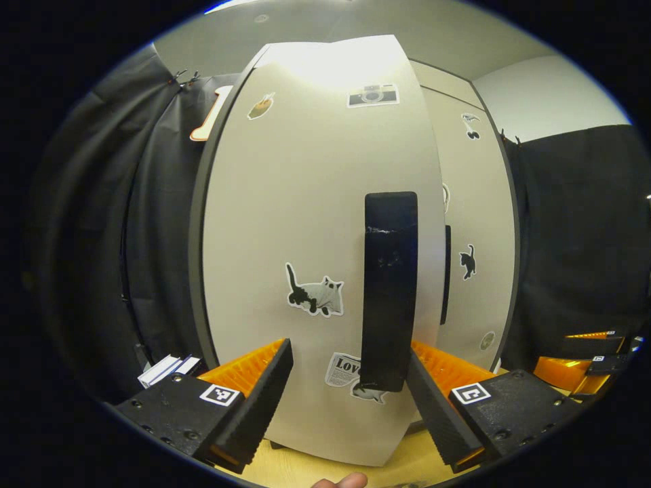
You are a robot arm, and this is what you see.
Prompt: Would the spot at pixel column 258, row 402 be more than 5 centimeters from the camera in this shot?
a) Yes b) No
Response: a) Yes

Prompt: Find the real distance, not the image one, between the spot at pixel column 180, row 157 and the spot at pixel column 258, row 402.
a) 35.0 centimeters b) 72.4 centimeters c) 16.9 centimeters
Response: b) 72.4 centimeters

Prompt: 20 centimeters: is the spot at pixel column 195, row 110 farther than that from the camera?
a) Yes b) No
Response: a) Yes

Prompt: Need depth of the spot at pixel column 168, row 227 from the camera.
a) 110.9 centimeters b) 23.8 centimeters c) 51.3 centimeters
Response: c) 51.3 centimeters

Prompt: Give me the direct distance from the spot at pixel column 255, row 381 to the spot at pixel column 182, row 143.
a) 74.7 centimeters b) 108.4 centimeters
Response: a) 74.7 centimeters

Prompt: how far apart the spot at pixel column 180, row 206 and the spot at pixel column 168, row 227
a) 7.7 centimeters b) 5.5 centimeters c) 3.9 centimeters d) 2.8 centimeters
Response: a) 7.7 centimeters

